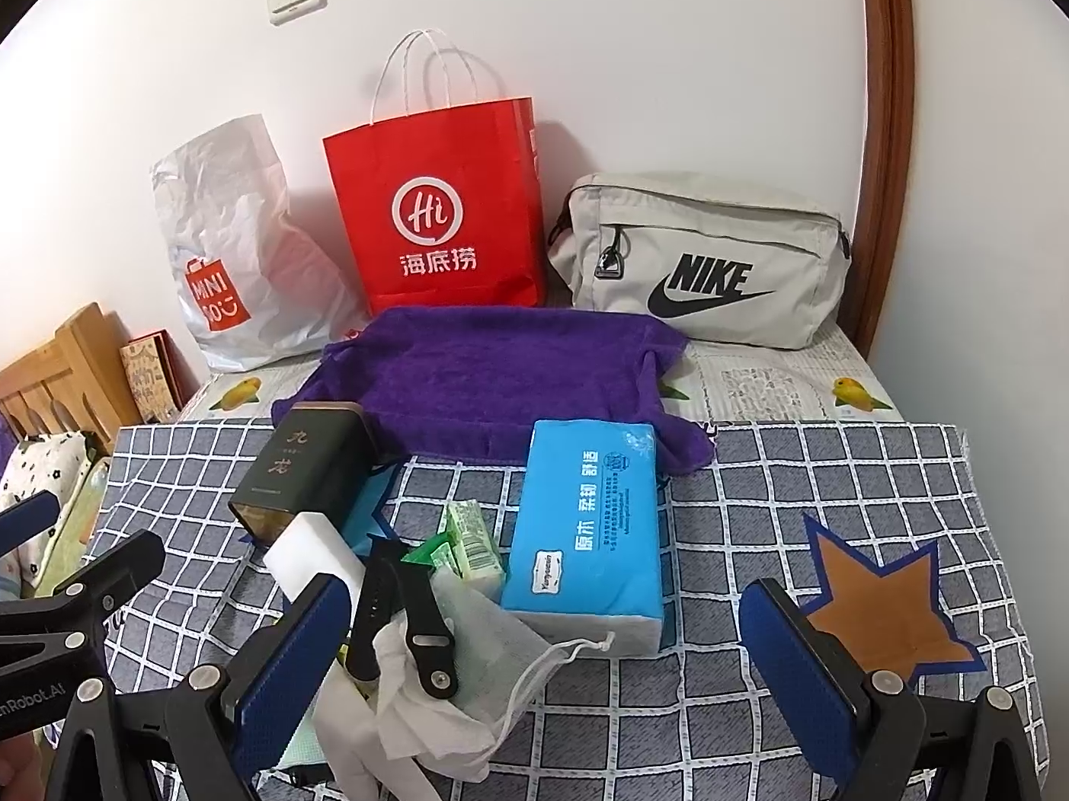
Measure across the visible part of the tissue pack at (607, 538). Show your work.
Physical span ~ 8.4 cm
Endpoints: (514, 531), (658, 542)
Span in pixels = sqrt((658 - 514)**2 + (542 - 531)**2) = 144 px
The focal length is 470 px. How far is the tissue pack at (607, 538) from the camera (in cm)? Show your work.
Distance = focal length * physical span / span in pixels = 470 * 8.4 / 144 = 27.4 cm
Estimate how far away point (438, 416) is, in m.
0.44
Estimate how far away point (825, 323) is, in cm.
54.4
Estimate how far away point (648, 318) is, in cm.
49.1
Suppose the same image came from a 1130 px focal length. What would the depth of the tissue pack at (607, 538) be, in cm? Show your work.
Distance = focal length * physical span / span in pixels = 1130 * 8.4 / 144 = 65.9 cm
